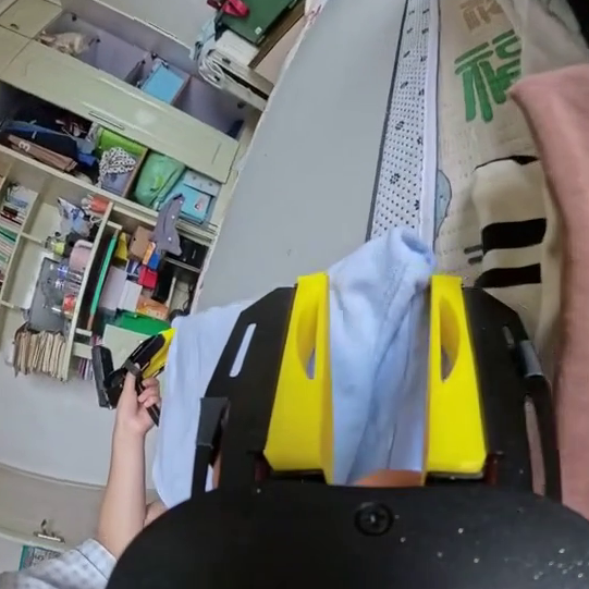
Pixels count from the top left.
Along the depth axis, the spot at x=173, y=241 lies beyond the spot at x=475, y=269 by 5.4 feet.
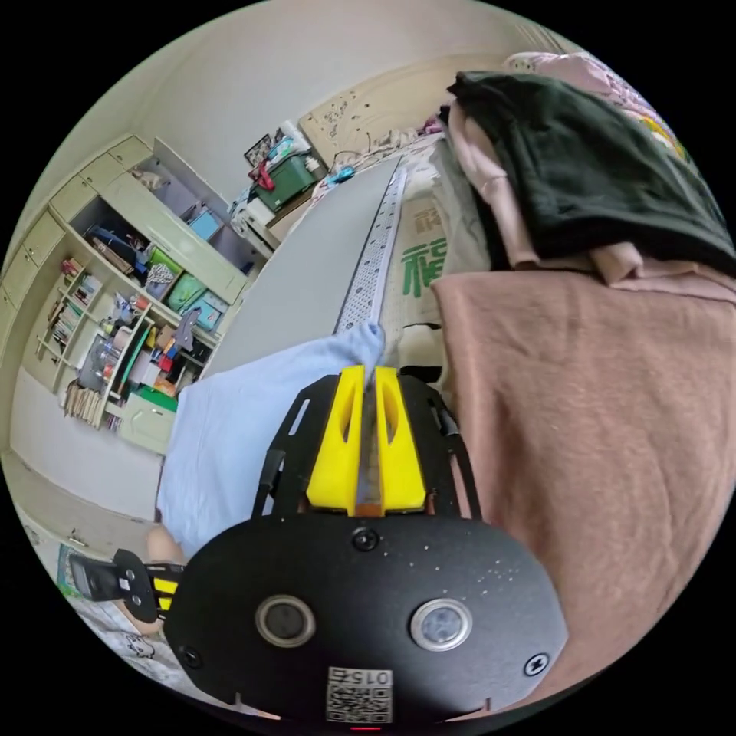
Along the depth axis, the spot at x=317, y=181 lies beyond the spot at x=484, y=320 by 4.4 feet.
